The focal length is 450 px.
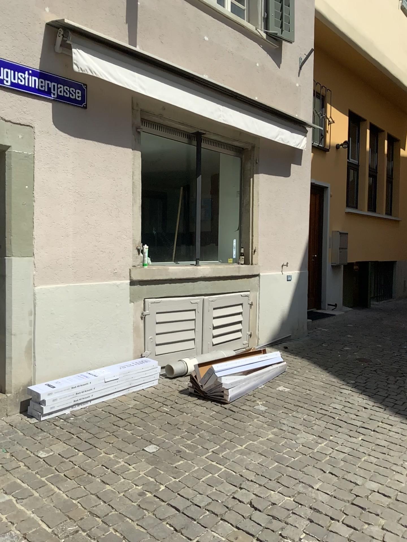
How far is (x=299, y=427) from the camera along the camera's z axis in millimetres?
3504

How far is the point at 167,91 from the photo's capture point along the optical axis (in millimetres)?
4305

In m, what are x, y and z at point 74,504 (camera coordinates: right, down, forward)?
(-0.71, 1.27, 2.45)

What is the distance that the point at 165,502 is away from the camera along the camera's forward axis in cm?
250

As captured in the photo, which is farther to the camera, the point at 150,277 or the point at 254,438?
the point at 150,277

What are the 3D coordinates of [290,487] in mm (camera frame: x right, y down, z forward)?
(516, 1305, 2711)

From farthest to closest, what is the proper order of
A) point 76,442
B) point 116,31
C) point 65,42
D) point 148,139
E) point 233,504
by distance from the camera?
point 148,139
point 116,31
point 65,42
point 76,442
point 233,504

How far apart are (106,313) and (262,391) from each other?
1649mm

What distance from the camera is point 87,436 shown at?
3225 mm

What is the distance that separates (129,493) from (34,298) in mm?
1795

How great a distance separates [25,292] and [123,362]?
1.20m

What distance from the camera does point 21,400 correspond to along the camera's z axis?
3.64 metres

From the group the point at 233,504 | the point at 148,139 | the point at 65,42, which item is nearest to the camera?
the point at 233,504

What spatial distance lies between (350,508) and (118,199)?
3.09m

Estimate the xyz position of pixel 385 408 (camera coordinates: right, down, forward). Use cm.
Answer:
(160, 123, 399)

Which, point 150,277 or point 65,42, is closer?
point 65,42

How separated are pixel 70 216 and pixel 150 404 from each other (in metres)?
1.76

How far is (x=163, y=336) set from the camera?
4824 mm

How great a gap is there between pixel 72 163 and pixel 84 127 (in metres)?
0.35

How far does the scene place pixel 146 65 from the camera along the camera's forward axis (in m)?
4.21

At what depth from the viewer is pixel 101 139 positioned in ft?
13.5

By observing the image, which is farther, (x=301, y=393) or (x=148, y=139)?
(x=148, y=139)

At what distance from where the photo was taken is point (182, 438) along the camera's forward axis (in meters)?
3.25
